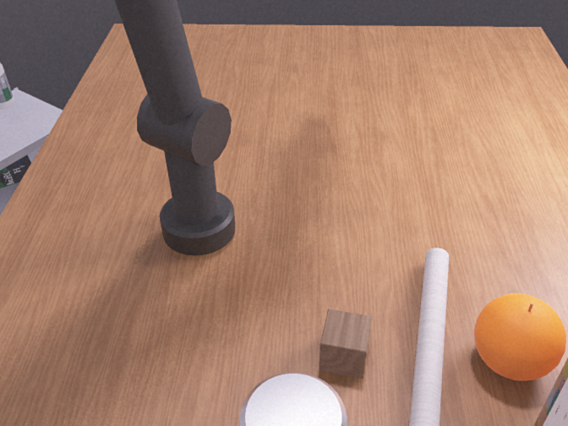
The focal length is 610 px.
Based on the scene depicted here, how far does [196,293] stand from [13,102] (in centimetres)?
89.7

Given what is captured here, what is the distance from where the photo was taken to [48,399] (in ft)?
1.81

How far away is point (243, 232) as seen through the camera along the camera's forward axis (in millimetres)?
717

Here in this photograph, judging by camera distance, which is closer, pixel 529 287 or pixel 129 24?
pixel 129 24

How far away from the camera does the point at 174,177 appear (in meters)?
0.64

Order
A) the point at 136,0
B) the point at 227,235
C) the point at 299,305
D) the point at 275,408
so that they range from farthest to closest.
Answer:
the point at 227,235
the point at 299,305
the point at 136,0
the point at 275,408

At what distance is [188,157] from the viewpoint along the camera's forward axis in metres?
0.60

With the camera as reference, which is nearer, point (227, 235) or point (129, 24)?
point (129, 24)

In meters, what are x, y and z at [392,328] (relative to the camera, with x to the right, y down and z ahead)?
(0.109, 0.116, 0.608)

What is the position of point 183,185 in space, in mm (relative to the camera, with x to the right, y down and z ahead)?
(-106, -29, 640)

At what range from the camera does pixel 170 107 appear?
0.57 metres

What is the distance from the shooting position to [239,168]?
81.0 cm

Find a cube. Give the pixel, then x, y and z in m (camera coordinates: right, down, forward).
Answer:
(345, 343), at (0.055, 0.117, 0.544)

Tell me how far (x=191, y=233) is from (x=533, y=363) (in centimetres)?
36.3

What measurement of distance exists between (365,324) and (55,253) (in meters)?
0.36

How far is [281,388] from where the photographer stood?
43.3 centimetres

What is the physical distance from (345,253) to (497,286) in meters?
0.17

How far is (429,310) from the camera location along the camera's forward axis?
0.59m
